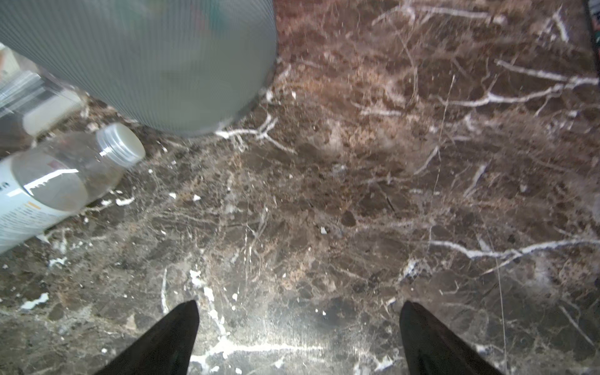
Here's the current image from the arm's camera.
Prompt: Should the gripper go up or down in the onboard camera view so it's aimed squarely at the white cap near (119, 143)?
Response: up

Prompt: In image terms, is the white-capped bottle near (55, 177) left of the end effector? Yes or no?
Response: Yes.

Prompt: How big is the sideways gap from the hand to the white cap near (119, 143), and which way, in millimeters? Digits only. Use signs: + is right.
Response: -174

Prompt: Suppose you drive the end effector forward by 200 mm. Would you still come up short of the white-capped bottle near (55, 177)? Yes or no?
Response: No.

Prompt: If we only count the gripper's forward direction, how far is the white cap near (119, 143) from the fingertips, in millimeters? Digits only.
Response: 148

